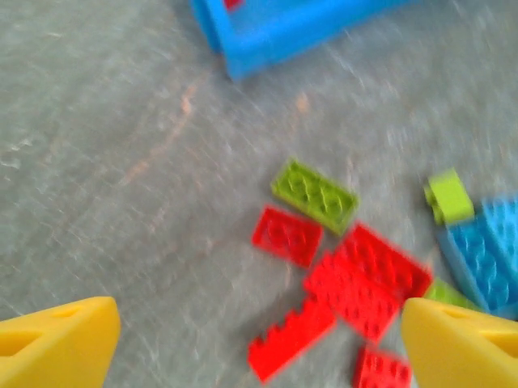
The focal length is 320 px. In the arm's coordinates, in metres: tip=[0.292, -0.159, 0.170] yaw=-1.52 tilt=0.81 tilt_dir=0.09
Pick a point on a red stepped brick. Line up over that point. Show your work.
Red stepped brick: at (291, 337)
Spot straight below the gripper: (272, 312)
Gap right in the picture ≈ 0.013 m
Gap up in the picture ≈ -0.016 m
Picture right, in the arm's axes = (cos(yaw), sin(yaw)) = (cos(-1.52), sin(-1.52)) = (0.051, -0.999)
Picture up, in the arm's axes = (-sin(yaw), cos(yaw)) = (0.999, 0.051)
Move = gap right * picture right + gap up * picture up = 0.013 * (0.051, -0.999) + (-0.016) * (0.999, 0.051) = (-0.015, -0.014) m
Goal = tip + move = (0.292, -0.159) + (-0.015, -0.014) = (0.277, -0.173) m
Length of the move = sqrt((-0.015)^2 + (-0.014)^2) = 0.021 m
Lined up already (within 0.02 m)? 0.021 >= 0.02, so no
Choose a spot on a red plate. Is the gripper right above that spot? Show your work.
Red plate: at (290, 236)
Spot straight below the gripper: (272, 312)
Gap right in the picture ≈ 0.016 m
Gap up in the picture ≈ 0.054 m
Picture right, in the arm's axes = (cos(yaw), sin(yaw)) = (cos(-1.52), sin(-1.52)) = (0.051, -0.999)
Picture up, in the arm's axes = (-sin(yaw), cos(yaw)) = (0.999, 0.051)
Move = gap right * picture right + gap up * picture up = 0.016 * (0.051, -0.999) + 0.054 * (0.999, 0.051) = (0.055, -0.013) m
Goal = tip + move = (0.292, -0.159) + (0.055, -0.013) = (0.347, -0.172) m
Length of the move = sqrt(0.055^2 + (-0.013)^2) = 0.057 m
Lined up (within 0.02 m)? 0.057 >= 0.02, so no
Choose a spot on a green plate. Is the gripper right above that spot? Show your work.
Green plate: at (313, 194)
Spot straight below the gripper: (272, 312)
Gap right in the picture ≈ 0.036 m
Gap up in the picture ≈ 0.088 m
Picture right, in the arm's axes = (cos(yaw), sin(yaw)) = (cos(-1.52), sin(-1.52)) = (0.051, -0.999)
Picture up, in the arm's axes = (-sin(yaw), cos(yaw)) = (0.999, 0.051)
Move = gap right * picture right + gap up * picture up = 0.036 * (0.051, -0.999) + 0.088 * (0.999, 0.051) = (0.090, -0.031) m
Goal = tip + move = (0.292, -0.159) + (0.090, -0.031) = (0.382, -0.190) m
Length of the move = sqrt(0.090^2 + (-0.031)^2) = 0.095 m
Lined up (within 0.02 m)? 0.095 >= 0.02, so no
